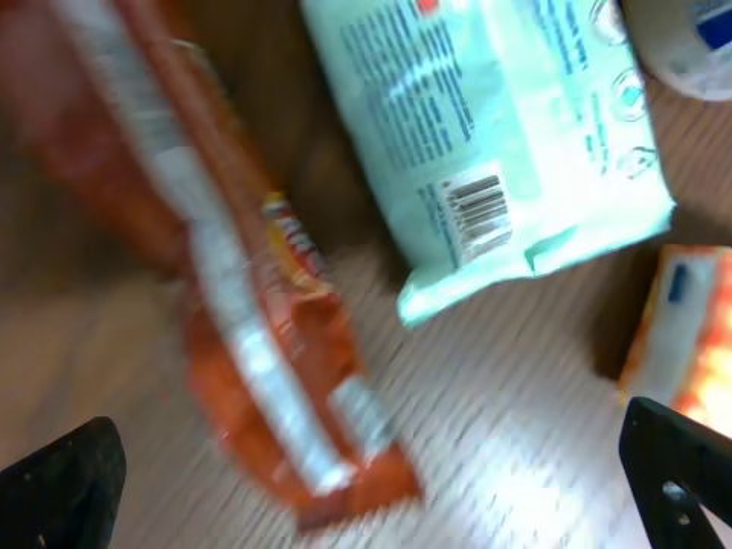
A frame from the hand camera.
1. At what distance from the camera does the mint packet at column 488, row 105 appear?
(A) 13cm
(B) 3cm
(C) 6cm
(A)
2. how much farther is the orange-red packet at column 227, row 305 compared to the point at column 714, row 443
(A) 3cm
(B) 2cm
(A)
3. depth of the point at column 202, row 313
(A) 22cm
(B) 5cm
(C) 11cm
(C)
4. What's the distance between the mint packet at column 488, row 105 and the orange-red packet at column 227, row 305?
(A) 12cm
(B) 8cm
(C) 6cm
(D) 19cm
(B)
